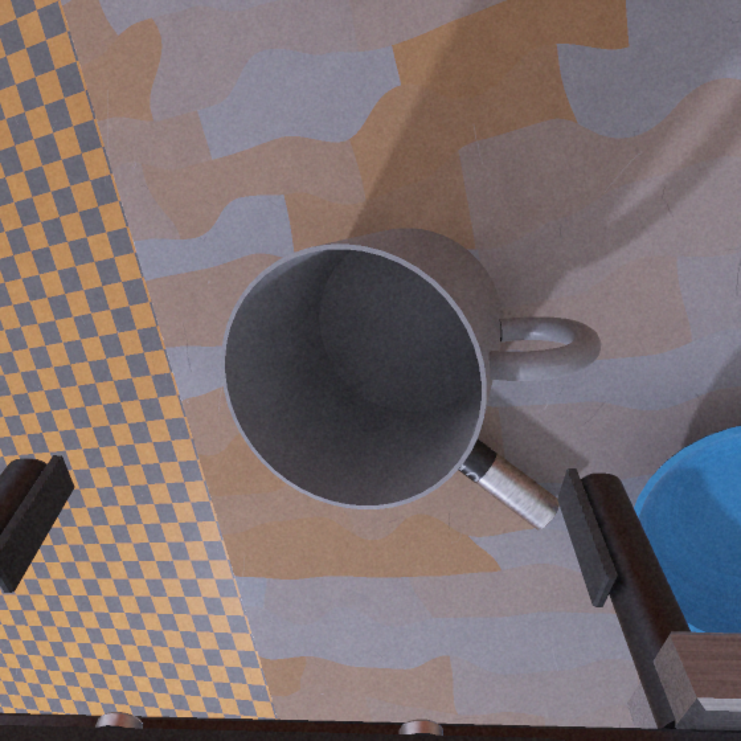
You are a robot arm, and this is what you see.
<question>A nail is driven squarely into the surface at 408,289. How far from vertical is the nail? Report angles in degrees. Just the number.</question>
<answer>0</answer>
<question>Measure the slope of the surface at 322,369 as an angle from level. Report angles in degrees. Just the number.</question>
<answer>89</answer>
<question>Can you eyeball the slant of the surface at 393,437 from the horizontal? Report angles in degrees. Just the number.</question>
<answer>89</answer>
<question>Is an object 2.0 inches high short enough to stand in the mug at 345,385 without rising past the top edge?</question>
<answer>yes</answer>
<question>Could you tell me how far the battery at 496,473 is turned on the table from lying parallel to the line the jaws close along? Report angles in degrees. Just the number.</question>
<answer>32</answer>
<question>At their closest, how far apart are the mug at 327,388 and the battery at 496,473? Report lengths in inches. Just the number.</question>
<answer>0.2</answer>
